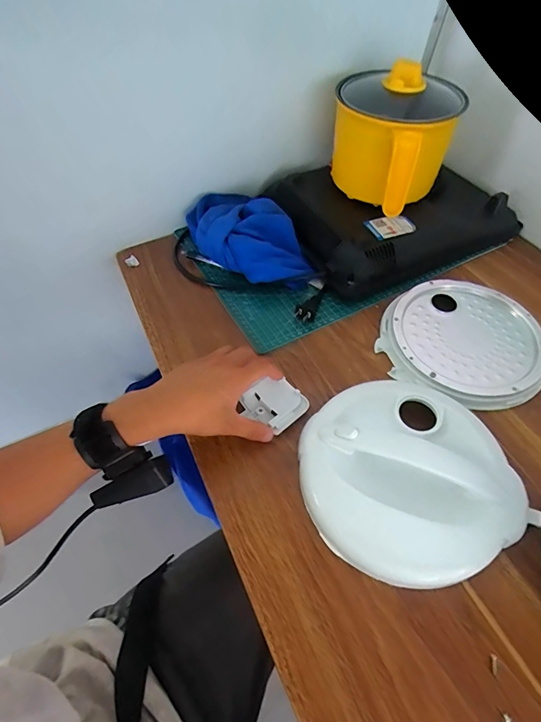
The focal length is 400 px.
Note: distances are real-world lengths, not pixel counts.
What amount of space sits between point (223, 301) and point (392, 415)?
0.912ft

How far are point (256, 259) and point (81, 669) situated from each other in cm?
50.3

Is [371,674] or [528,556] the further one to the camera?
[528,556]

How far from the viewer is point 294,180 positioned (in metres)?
0.663

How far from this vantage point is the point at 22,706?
0.910 ft

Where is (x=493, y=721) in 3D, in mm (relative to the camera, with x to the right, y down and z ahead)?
(164, 266, 297)

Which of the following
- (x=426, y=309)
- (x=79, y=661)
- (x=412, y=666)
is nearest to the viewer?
(x=412, y=666)

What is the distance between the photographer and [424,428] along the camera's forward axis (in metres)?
0.414

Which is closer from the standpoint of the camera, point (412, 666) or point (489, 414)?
point (412, 666)

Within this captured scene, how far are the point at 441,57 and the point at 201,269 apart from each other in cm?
54.8

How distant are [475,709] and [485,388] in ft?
0.965

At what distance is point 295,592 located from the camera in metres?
0.350

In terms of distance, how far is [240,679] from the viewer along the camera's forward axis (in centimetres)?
45.3

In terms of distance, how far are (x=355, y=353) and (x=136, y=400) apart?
27.6 cm

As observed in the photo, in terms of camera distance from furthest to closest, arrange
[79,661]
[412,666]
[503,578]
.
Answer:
[79,661], [503,578], [412,666]

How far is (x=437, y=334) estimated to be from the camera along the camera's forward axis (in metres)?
0.508

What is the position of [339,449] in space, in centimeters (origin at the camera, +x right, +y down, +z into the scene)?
(6.9, 8.9, 40.4)

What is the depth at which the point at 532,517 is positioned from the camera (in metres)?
0.380

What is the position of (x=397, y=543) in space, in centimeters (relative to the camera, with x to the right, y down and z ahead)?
(11.3, 16.3, 35.9)

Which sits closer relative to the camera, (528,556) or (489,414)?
(528,556)

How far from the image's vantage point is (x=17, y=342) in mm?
698

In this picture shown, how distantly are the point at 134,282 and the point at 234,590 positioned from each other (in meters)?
0.436

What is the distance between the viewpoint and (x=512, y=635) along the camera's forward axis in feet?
1.105
